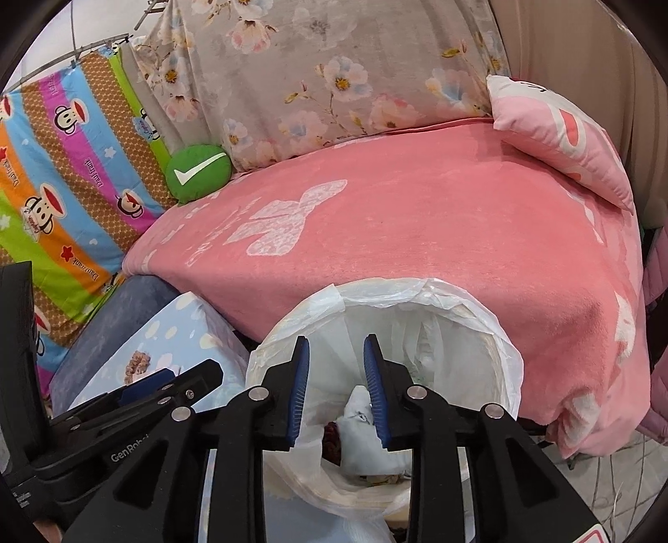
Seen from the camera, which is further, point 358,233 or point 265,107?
point 265,107

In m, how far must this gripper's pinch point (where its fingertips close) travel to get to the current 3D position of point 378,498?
0.14

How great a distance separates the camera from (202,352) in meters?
0.36

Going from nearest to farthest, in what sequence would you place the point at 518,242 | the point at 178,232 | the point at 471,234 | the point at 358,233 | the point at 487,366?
the point at 487,366, the point at 518,242, the point at 471,234, the point at 358,233, the point at 178,232

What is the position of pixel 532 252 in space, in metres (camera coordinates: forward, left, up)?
(0.239, -0.231, 0.034)

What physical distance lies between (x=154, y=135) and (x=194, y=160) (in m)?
0.29

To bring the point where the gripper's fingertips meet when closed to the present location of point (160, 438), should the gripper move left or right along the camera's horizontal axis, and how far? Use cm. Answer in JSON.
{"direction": "left", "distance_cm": 5.2}

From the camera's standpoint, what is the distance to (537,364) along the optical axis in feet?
0.79

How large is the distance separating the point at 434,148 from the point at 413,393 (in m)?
0.64

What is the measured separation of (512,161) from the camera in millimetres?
392

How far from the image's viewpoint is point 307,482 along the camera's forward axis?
16.0 cm

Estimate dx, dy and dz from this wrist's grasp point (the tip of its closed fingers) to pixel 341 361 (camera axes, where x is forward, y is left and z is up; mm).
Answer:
(223, -7, -76)

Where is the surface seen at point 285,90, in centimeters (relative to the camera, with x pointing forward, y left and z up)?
(75.1, 18.4, 70.2)

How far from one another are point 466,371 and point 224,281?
1.417 ft

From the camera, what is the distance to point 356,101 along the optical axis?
2.372 feet

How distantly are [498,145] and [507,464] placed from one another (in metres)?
0.66

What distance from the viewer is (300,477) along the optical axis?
16.3 centimetres

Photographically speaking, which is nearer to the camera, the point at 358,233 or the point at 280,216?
the point at 358,233

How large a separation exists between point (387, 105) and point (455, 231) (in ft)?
2.11

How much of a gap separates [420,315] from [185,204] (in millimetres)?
1266

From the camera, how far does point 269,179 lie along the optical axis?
2.743 feet

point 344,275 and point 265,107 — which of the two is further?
point 265,107

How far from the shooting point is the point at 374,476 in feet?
0.81

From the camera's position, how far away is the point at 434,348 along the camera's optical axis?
1.000 ft

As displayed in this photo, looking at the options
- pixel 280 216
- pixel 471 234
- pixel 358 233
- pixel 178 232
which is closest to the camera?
pixel 471 234

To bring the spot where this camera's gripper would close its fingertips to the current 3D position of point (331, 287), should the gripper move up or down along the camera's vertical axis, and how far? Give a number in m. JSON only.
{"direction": "up", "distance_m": 0.029}

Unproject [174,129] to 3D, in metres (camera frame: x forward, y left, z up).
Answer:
(0.965, 0.824, 0.776)
